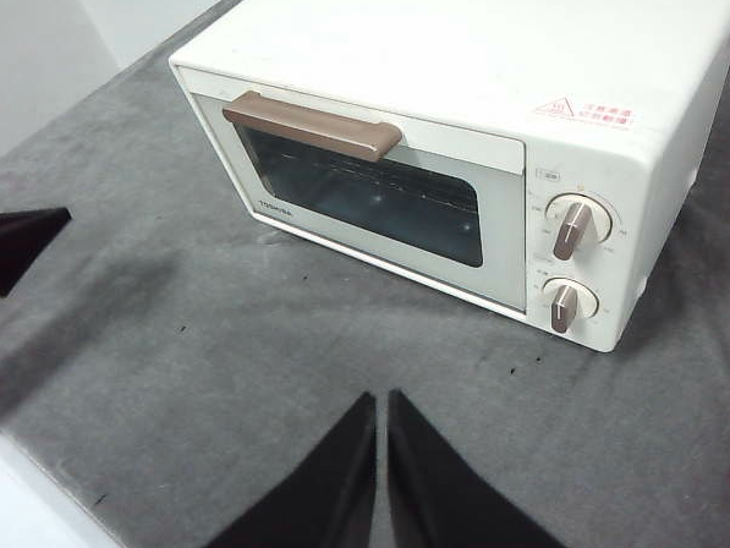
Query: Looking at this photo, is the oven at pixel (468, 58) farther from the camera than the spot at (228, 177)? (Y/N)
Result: N
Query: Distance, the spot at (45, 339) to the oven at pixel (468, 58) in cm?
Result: 47.6
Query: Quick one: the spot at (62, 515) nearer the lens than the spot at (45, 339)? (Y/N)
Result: Y
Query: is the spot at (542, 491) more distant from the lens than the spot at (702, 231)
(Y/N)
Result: N
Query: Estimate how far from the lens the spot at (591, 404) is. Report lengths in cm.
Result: 39.5
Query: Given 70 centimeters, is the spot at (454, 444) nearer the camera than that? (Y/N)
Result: Y
